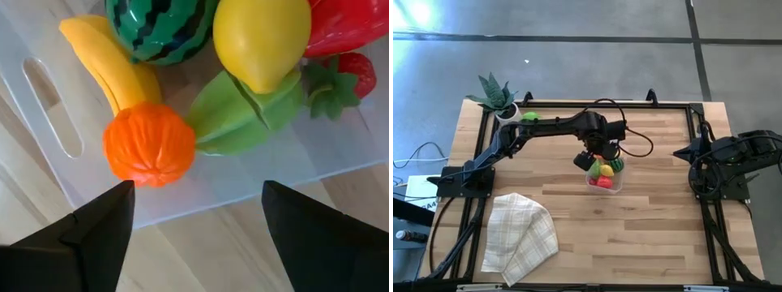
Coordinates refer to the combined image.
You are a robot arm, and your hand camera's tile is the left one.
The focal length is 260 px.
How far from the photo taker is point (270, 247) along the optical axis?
0.733 feet

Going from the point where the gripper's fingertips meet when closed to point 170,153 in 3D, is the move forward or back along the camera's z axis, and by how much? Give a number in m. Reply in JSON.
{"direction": "forward", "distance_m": 0.025}

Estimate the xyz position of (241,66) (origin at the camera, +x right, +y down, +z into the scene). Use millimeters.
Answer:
(21, -36, 120)

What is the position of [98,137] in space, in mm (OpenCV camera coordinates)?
(-77, -7, 205)

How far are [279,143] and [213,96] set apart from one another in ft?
0.239

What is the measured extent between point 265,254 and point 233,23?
18.8 centimetres

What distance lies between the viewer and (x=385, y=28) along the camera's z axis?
0.407ft

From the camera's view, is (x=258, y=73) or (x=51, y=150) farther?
(x=51, y=150)

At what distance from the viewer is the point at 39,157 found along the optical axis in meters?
0.214

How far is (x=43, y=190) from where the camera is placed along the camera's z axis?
22.3 centimetres

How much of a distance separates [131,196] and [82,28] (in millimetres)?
112

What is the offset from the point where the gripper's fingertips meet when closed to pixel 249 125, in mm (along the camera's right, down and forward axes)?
(27, -31, 43)

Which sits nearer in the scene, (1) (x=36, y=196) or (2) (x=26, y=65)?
(2) (x=26, y=65)

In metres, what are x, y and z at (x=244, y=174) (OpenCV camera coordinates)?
(0.038, 0.022, 0.206)

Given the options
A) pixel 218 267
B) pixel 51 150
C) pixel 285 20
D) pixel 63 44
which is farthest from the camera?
pixel 218 267

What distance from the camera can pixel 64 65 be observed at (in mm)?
190

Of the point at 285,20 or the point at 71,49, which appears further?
the point at 71,49

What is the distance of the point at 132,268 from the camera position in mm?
241

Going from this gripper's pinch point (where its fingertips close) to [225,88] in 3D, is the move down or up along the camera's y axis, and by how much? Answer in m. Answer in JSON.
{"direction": "up", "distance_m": 0.052}

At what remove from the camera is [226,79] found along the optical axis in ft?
0.489

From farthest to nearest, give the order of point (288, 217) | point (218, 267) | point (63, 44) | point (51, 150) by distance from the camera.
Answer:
1. point (218, 267)
2. point (51, 150)
3. point (63, 44)
4. point (288, 217)

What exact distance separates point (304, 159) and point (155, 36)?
5.47 inches

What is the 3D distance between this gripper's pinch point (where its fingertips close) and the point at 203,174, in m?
0.098

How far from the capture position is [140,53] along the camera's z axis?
136mm

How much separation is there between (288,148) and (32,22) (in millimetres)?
208

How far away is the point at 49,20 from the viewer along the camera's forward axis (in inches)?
7.16

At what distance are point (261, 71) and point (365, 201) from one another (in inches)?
5.98
